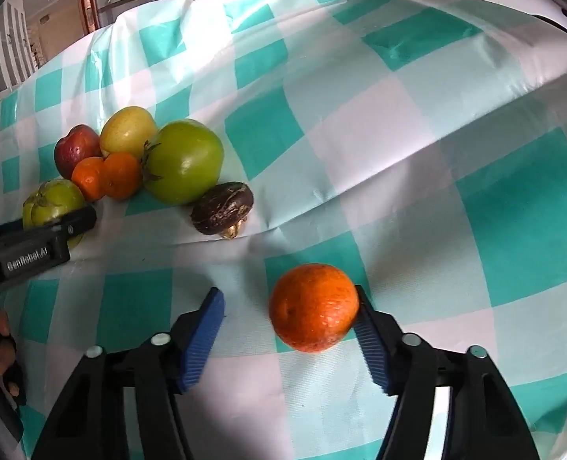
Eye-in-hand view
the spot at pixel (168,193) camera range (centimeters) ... 14
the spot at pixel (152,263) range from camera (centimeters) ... 14
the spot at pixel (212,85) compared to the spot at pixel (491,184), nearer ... spot at pixel (491,184)
